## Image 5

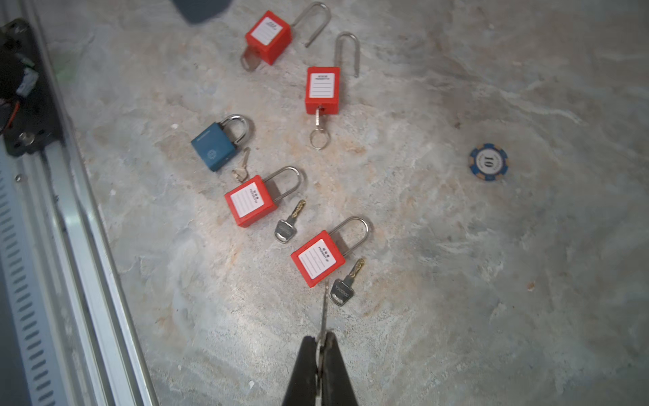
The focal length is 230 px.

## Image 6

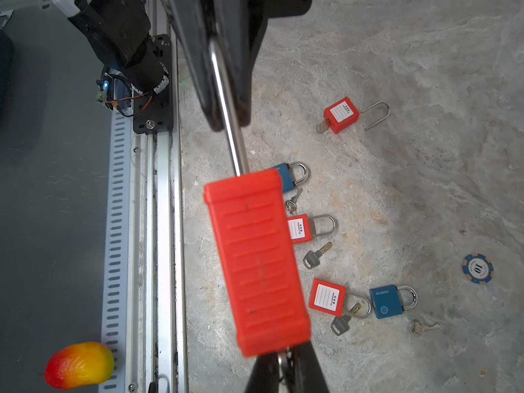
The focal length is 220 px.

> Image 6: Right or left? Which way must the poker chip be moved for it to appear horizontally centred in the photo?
Left.
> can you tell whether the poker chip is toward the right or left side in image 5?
Right.
